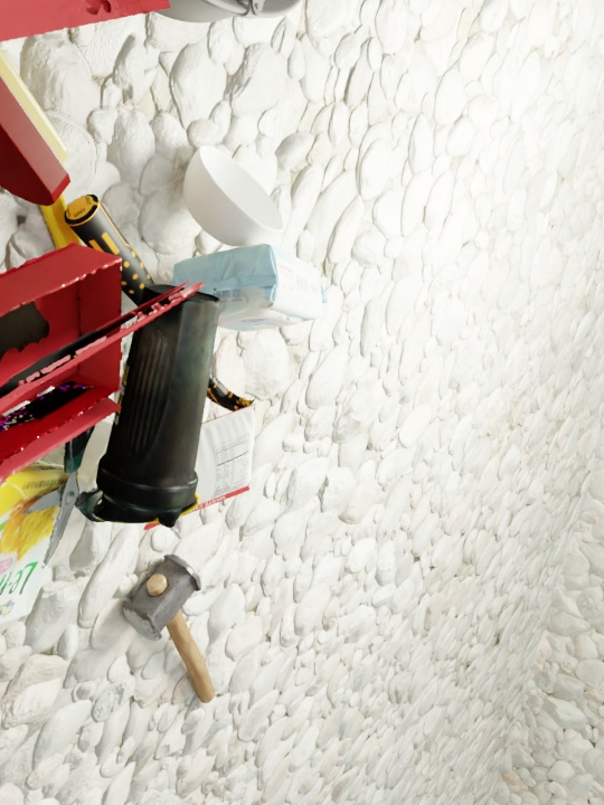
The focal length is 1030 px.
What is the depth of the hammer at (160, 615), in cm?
133.3
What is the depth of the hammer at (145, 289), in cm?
100.7
